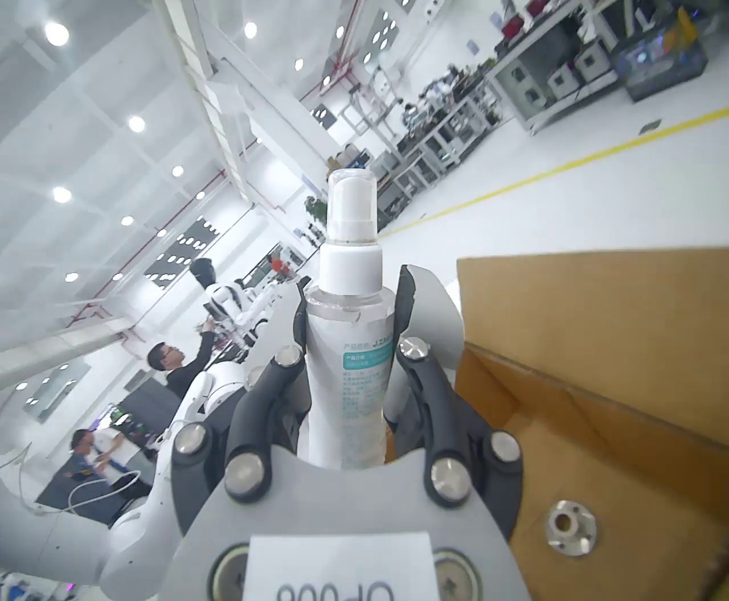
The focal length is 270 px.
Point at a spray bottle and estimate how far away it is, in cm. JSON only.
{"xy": [350, 312], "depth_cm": 10.6}
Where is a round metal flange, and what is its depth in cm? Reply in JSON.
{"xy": [570, 529], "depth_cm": 26.3}
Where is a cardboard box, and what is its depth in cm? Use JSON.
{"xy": [598, 357], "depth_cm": 20.4}
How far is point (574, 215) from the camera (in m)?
1.537
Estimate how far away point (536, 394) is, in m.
0.315
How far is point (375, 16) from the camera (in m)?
5.711
